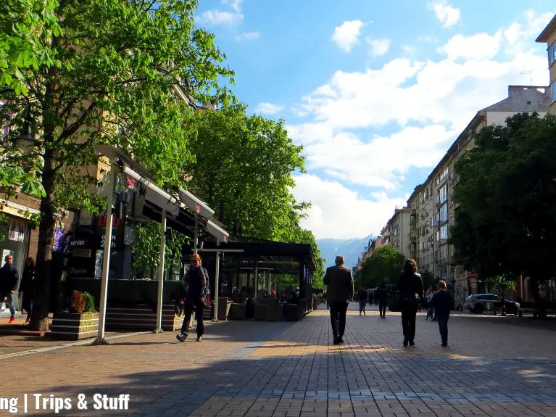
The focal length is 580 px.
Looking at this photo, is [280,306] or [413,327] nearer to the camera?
[413,327]

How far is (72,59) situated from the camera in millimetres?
13479

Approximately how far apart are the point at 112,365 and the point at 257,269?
21.8 m

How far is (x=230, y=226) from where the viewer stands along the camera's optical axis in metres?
36.7

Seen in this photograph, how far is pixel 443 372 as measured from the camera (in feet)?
26.8

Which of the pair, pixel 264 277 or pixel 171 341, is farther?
pixel 264 277

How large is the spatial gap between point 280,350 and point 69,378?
4835 millimetres

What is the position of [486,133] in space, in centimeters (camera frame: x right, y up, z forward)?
(1359, 493, 3697)

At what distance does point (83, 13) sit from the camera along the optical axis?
551 inches

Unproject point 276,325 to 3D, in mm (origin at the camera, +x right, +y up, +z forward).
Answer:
(-42, -4060, 19973)

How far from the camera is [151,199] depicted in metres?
13.3

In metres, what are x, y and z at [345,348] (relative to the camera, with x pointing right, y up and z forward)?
(1.41, -2.92, 11.98)

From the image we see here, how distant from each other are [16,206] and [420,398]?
20.4 m

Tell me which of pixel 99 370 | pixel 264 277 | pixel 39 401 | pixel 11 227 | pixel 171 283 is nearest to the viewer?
pixel 39 401

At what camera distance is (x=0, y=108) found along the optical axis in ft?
46.4

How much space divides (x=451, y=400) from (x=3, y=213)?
12537 mm

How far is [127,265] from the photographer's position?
30895mm

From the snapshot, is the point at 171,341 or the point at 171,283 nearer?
the point at 171,341

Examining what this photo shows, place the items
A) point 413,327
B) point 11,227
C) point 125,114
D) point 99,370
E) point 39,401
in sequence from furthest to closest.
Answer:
point 11,227 → point 125,114 → point 413,327 → point 99,370 → point 39,401

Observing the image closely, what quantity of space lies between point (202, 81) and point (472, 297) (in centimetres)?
3773

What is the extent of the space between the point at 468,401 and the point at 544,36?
45760 millimetres

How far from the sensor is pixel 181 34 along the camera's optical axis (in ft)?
50.3

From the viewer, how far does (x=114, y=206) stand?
12.1 meters
